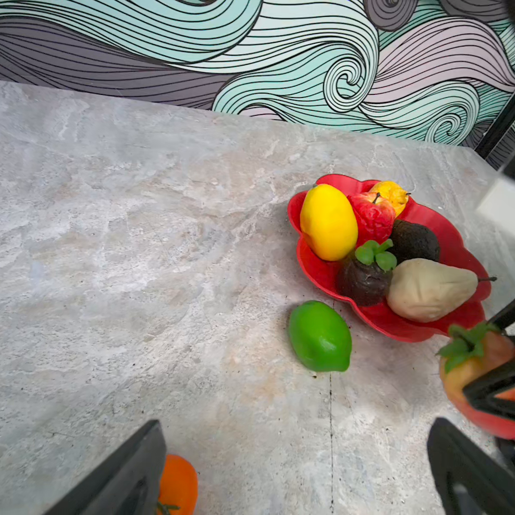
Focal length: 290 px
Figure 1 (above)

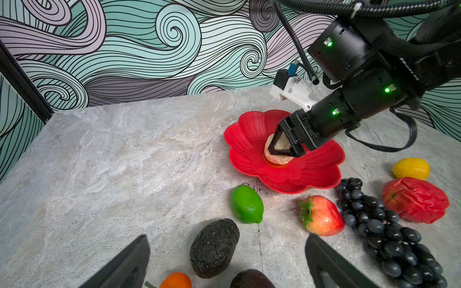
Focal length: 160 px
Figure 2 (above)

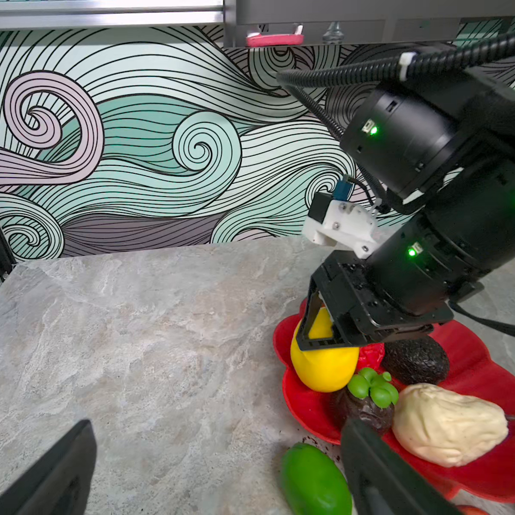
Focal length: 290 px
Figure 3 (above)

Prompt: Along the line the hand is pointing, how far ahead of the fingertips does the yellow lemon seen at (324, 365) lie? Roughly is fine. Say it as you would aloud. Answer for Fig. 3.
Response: Fifteen centimetres

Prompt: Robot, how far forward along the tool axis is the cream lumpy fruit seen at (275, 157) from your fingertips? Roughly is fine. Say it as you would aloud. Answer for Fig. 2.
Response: Twenty-four centimetres

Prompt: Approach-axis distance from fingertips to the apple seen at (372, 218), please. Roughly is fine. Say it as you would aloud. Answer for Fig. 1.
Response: Twenty-seven centimetres

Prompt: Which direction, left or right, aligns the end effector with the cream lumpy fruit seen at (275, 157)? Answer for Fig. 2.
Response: Right

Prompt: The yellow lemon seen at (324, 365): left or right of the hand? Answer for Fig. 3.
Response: Right

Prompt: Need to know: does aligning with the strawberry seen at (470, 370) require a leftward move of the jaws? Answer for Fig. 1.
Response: No

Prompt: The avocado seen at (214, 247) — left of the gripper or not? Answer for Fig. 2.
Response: Yes

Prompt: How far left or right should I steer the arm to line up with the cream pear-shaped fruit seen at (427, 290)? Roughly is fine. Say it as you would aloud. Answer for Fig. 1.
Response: Fourteen centimetres right

